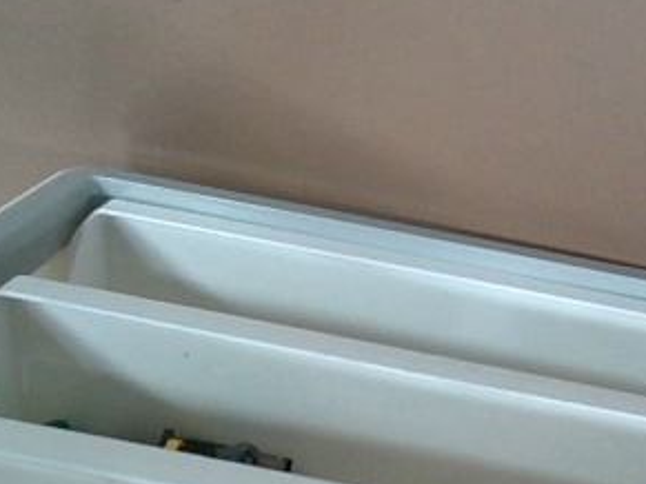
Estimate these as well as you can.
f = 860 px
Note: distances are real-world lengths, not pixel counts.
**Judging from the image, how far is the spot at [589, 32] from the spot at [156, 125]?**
About 162 millimeters, straight-line.

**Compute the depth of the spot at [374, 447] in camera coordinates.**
Roughly 264 millimeters from the viewpoint.

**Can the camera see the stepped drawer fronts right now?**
Yes

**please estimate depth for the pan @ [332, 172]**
I'd need a view that shows the pan, and this one doesn't.

